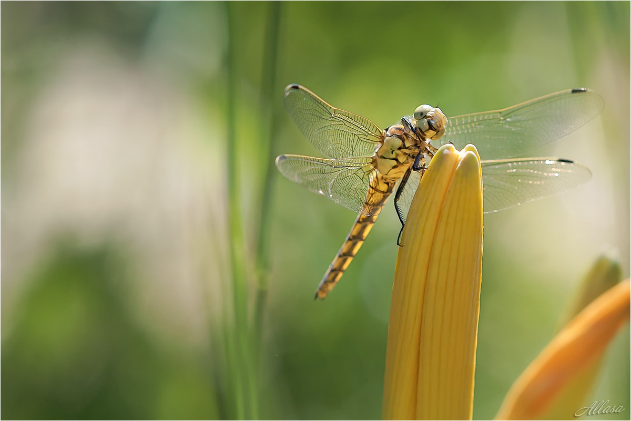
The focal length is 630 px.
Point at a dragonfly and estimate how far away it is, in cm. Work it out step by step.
Location: (417, 142)
Opposite edges: (283, 174), (603, 106)
Size in pixels = sqrt((603 - 283)^2 + (174 - 106)^2) = 327 px
Physical size ≈ 6.1 cm
Distance from the camera = focal length * physical size / size in pixels = 630 * 6.1 / 327 = 11.8 cm
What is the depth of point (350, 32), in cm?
14.5
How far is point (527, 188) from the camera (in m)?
0.113
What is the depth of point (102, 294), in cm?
12.6
